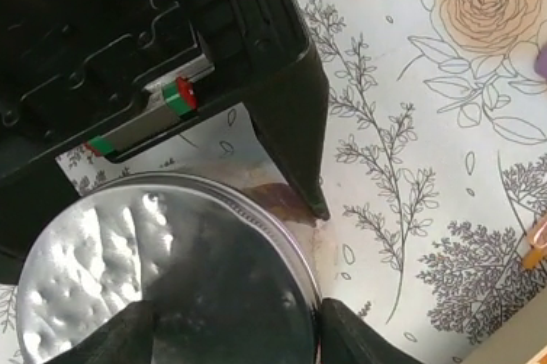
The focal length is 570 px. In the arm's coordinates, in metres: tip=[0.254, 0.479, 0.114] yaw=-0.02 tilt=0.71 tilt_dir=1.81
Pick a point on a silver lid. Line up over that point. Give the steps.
Silver lid: at (176, 241)
Spot straight below the gripper: (234, 313)
Gap right in the image ≈ -0.012 m
Gap up in the image ≈ 0.020 m
Image right, in the arm's axes = (cos(yaw), sin(yaw)) = (cos(-0.02), sin(-0.02)) = (1.000, -0.020)
Image up, in the arm's axes = (-sin(yaw), cos(yaw)) = (0.020, 1.000)
Move = gap right × image right + gap up × image up = -0.012 × (1.000, -0.020) + 0.020 × (0.020, 1.000) = (-0.012, 0.020) m
Target = tip + move = (0.254, 0.479) + (-0.012, 0.020) = (0.242, 0.499) m
Distance to move = √((-0.012)² + 0.020²) = 0.023 m
Lined up before moving (within 0.02 m)? 0.023 ≥ 0.02, so no
